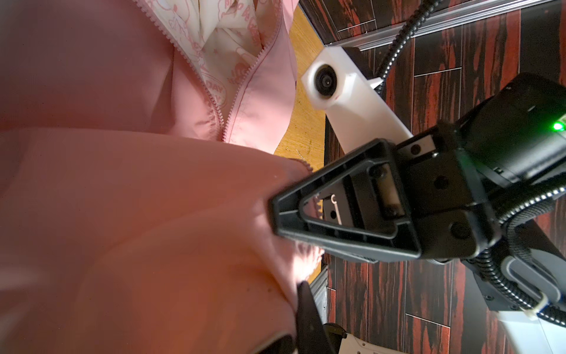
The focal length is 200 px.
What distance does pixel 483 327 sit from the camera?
52.4 cm

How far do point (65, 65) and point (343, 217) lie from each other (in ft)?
0.74

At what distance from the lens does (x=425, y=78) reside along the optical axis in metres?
0.58

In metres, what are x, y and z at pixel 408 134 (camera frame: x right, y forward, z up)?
(0.078, 0.134, 0.029)

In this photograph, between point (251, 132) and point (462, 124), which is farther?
point (251, 132)

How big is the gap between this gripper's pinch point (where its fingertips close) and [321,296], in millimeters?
672

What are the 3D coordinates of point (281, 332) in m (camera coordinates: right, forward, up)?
(-0.004, 0.068, -0.049)

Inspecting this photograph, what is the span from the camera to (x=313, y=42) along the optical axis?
56.7 centimetres

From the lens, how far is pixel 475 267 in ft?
0.52

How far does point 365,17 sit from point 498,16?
1.069 feet

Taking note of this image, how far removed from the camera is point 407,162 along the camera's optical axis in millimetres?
120

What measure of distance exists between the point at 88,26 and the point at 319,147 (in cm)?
54.3

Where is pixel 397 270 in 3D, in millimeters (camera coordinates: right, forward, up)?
(330, 622, -262)

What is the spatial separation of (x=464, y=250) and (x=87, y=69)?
27.2 cm

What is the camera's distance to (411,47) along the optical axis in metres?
0.60

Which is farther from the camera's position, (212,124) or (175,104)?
(212,124)

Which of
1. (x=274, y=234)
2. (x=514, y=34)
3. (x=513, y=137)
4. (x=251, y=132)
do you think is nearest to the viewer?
(x=274, y=234)

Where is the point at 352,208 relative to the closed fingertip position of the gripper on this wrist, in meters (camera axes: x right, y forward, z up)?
(0.038, 0.029, 0.035)

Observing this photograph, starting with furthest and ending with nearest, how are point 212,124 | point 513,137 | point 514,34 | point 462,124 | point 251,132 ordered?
point 514,34 → point 251,132 → point 212,124 → point 462,124 → point 513,137

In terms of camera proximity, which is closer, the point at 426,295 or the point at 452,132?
the point at 452,132

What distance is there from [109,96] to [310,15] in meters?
0.59

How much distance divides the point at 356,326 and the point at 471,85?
77.2cm

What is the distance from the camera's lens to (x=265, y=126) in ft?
0.91

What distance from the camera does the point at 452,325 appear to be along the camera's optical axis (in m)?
0.56

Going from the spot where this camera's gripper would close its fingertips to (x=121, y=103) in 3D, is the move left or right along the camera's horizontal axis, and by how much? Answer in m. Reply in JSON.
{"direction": "left", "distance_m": 0.153}

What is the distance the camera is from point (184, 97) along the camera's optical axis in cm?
21.3

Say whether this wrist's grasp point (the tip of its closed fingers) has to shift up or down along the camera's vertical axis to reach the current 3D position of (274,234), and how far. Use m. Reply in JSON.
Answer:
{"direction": "up", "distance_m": 0.029}
